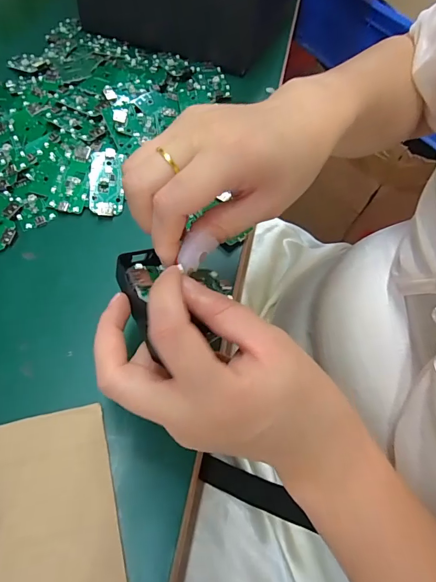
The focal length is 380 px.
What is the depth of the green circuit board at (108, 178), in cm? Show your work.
Endpoints: (106, 148), (106, 217)
True span ≈ 6.2 cm
Span in pixels = 217 - 148 = 69 px
Distance = focal length · true span / span in pixels = 380 · 6.2 / 69 = 34.1 cm
